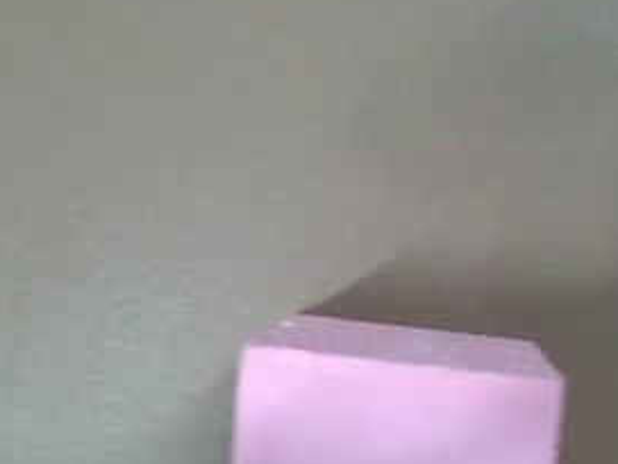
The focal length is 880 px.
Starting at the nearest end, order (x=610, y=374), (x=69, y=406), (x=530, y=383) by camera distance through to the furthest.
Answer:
(x=530, y=383), (x=610, y=374), (x=69, y=406)

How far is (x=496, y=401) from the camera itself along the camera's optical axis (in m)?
0.16

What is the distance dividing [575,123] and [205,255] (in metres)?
0.10

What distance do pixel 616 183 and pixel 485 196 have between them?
3.2cm

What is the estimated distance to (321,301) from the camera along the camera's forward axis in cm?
22.1

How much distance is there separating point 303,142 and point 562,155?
0.06 m

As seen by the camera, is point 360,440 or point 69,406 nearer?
point 360,440

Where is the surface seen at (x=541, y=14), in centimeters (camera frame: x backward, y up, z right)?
(-21.3, 5.2, 5.6)

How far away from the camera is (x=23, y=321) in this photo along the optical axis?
23.3 cm

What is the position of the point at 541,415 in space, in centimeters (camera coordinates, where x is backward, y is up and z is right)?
(-15.6, -3.4, 4.3)

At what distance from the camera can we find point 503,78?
21.4 cm

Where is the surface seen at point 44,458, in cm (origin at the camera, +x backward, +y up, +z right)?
(-23.3, -5.9, -6.9)

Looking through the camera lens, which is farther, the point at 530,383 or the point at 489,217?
the point at 489,217

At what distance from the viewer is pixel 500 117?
21.5 centimetres

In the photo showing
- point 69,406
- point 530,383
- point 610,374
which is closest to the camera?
point 530,383

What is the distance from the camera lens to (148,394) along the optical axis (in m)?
0.23

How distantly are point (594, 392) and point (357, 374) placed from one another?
0.08 meters

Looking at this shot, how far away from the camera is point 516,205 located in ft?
0.70

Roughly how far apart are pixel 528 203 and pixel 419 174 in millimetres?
28

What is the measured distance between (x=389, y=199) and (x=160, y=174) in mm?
58

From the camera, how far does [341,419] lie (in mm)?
162

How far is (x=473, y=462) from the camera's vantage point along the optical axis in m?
0.16

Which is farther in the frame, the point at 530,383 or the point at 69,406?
the point at 69,406
